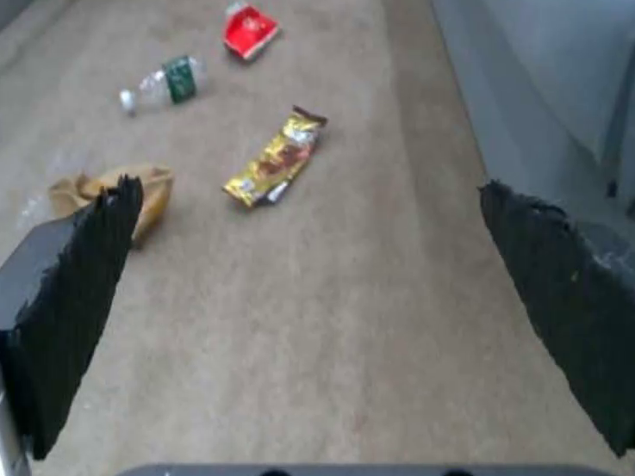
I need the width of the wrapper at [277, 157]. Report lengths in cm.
7.6 centimeters
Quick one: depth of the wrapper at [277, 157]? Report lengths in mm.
713 millimeters
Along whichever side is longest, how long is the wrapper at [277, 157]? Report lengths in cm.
20.0 centimeters
